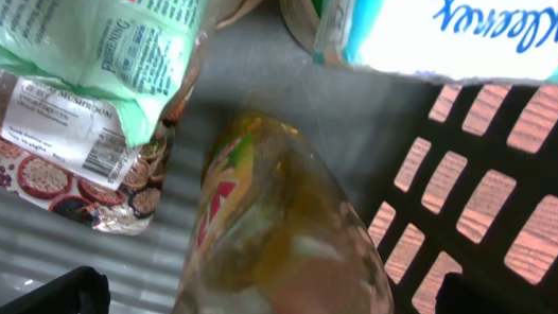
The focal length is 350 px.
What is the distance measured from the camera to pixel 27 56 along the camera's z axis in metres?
0.096

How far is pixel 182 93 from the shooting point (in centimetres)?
14.6

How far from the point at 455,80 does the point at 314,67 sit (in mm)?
107

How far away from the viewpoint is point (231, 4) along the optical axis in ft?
0.492

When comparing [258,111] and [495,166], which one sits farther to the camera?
[258,111]

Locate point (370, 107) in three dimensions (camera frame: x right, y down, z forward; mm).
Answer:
(48, -26, 182)

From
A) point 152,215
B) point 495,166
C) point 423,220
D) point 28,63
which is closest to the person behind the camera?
point 28,63

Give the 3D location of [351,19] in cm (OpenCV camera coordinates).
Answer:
(1.4, -2.6, 6.7)

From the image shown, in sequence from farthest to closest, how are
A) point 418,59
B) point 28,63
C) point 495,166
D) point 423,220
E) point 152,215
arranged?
point 152,215
point 423,220
point 495,166
point 28,63
point 418,59

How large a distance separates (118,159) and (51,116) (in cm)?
3.0

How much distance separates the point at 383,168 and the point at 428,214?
4.1 centimetres

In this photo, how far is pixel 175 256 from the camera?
0.641ft

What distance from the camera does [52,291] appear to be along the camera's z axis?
2.93 inches

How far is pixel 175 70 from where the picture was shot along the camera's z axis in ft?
0.392

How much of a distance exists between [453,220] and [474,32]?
9.1 centimetres

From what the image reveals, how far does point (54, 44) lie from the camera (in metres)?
0.096

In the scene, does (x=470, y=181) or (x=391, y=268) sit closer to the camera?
(x=470, y=181)

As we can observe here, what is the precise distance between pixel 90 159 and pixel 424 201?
0.480ft

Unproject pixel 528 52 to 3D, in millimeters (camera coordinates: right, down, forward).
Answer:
(50, -21, 70)

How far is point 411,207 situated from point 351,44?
0.373ft

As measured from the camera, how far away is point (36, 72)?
0.099m

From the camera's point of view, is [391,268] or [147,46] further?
[391,268]

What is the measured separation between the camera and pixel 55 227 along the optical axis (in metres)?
0.182
